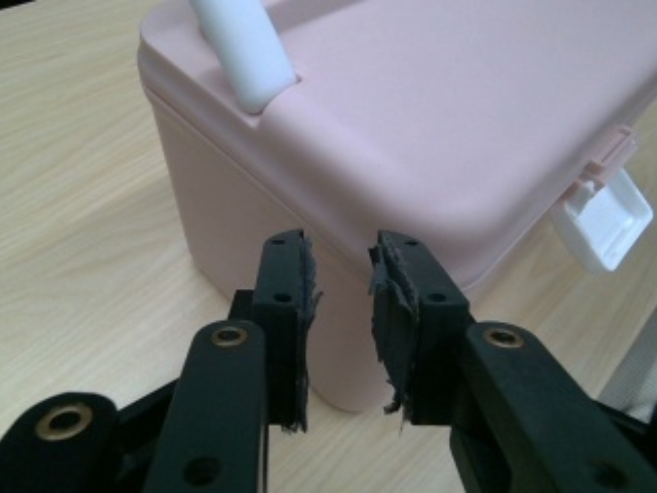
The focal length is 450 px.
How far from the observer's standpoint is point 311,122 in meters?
0.127

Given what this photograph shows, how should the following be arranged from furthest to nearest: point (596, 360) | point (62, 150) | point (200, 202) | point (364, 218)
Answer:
point (62, 150), point (596, 360), point (200, 202), point (364, 218)

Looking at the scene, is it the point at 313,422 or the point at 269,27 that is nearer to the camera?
the point at 269,27

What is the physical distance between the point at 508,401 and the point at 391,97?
10.2 cm

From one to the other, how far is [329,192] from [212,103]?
2.02 inches

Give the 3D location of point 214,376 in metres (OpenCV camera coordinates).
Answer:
(-0.016, 0.018, 0.061)

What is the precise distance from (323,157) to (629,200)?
0.142 metres

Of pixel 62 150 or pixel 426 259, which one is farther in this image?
pixel 62 150

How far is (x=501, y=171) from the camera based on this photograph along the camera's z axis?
126 mm

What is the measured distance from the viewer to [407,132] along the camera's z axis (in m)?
0.129

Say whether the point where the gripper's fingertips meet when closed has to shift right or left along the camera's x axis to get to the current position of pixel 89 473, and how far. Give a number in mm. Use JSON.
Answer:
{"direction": "left", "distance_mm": 31}

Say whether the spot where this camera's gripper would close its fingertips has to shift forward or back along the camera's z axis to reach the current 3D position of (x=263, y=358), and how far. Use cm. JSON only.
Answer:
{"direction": "back", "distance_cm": 4.8}

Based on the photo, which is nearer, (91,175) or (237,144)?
(237,144)

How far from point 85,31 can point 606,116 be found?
455mm

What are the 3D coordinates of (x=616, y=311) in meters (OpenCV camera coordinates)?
(0.179, 0.040, 0.285)

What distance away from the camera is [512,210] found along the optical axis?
125mm

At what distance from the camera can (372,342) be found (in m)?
0.161

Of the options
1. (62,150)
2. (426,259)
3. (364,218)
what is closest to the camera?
(426,259)

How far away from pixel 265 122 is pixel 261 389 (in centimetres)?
9.2

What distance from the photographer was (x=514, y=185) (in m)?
0.125

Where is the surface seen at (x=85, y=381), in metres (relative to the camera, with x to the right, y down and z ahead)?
(-0.125, 0.069, 0.222)

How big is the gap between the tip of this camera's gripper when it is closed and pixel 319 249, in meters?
0.028

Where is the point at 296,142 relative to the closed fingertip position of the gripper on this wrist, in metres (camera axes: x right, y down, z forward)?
(-0.012, -0.037, 0.014)

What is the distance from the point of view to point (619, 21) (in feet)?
0.603

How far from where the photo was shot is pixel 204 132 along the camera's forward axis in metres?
0.153

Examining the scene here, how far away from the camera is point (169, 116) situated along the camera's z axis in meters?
0.168
